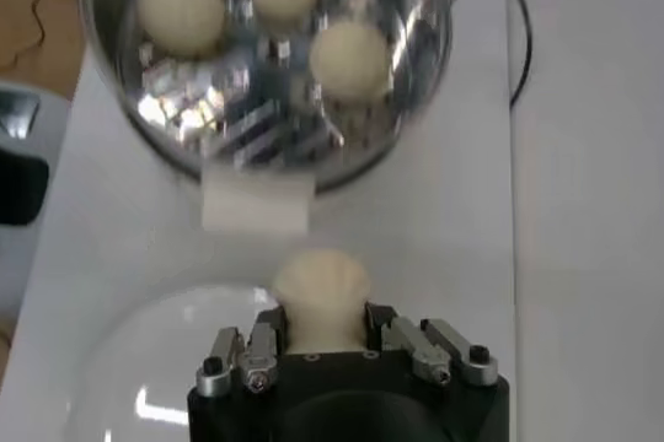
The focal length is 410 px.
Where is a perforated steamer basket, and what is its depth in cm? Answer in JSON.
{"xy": [233, 108], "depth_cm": 37.2}
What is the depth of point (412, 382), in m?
0.148
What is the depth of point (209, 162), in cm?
30.0
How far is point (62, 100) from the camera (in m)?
1.024
